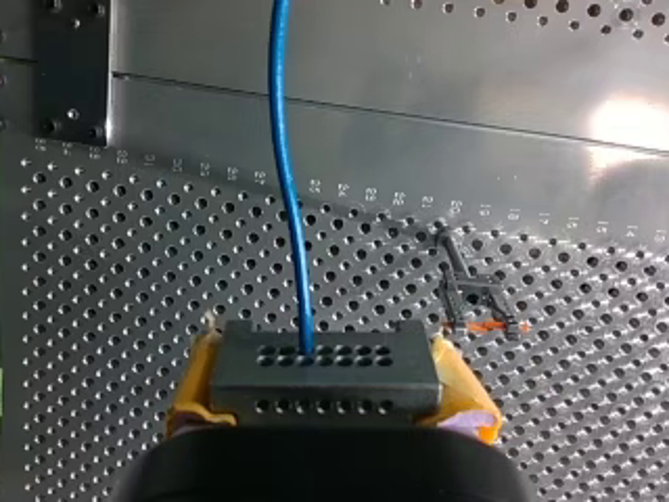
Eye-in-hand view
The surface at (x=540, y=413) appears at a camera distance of 482 millimeters.
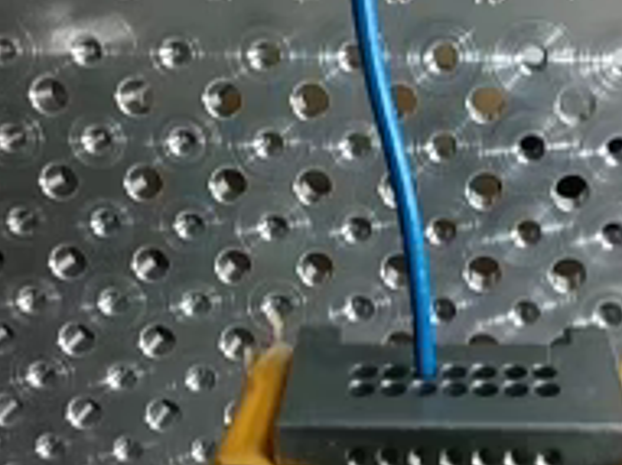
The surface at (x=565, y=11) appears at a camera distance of 208 millimeters.
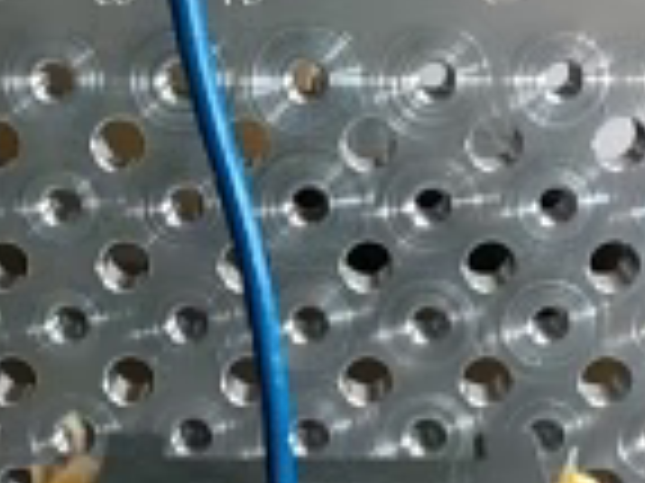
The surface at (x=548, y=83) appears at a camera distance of 216 millimeters.
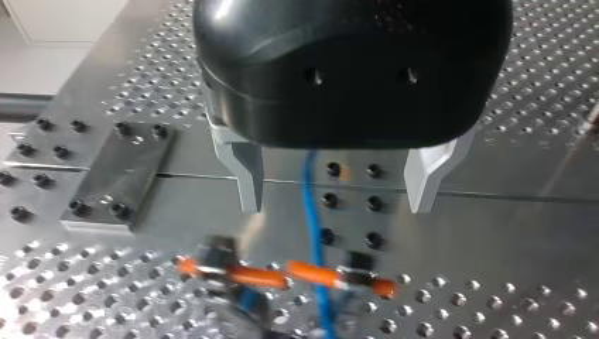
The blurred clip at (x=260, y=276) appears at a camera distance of 81 millimeters.
